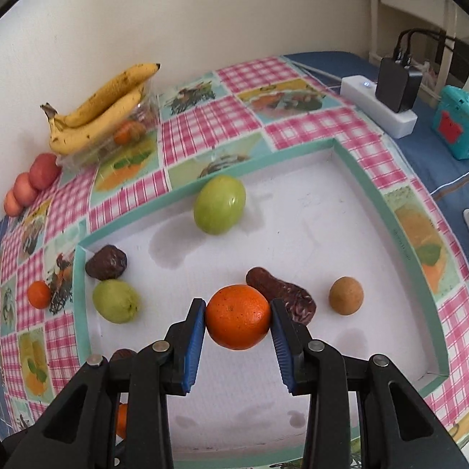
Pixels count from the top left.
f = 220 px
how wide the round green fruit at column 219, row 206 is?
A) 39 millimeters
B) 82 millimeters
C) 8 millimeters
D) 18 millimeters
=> A
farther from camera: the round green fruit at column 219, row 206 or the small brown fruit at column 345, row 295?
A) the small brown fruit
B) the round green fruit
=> B
